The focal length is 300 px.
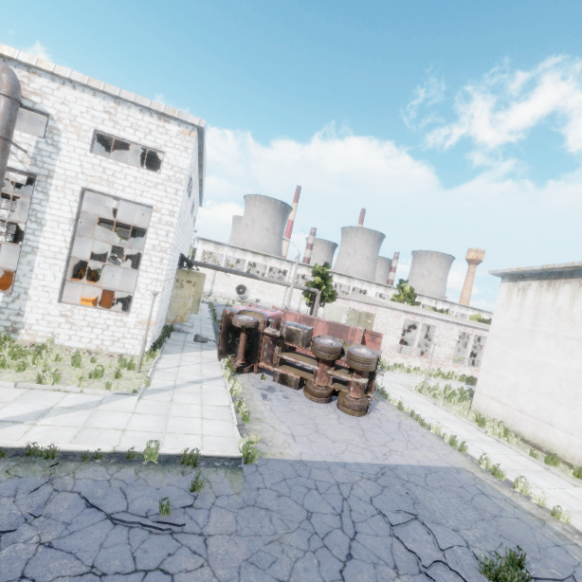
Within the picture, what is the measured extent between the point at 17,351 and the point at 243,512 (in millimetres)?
10442

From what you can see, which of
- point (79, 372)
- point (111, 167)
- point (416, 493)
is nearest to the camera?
point (416, 493)

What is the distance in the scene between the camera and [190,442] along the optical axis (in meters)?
8.14

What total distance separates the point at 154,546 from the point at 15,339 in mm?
12343

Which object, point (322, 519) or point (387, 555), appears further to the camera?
point (322, 519)

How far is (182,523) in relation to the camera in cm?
539

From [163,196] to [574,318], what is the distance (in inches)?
759

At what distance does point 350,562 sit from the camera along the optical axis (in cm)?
545

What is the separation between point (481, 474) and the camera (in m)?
9.98

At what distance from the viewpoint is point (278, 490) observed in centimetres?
698

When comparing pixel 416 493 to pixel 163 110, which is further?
pixel 163 110

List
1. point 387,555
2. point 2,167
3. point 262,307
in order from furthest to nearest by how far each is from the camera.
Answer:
point 262,307 > point 2,167 > point 387,555

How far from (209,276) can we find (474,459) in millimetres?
49151

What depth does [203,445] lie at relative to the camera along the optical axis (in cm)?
810

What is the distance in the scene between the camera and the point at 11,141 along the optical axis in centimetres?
1169

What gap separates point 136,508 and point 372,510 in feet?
16.6

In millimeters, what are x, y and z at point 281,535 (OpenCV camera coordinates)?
(-187, 4671, 5730)

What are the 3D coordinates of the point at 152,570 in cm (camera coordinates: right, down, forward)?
(-210, 424, 456)

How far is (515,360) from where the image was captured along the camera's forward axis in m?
15.2

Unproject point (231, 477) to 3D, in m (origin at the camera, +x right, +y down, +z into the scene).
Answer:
(-1.39, 4.39, 7.09)

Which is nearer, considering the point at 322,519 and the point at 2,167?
the point at 322,519

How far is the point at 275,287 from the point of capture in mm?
58014

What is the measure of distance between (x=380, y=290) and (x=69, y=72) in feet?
196
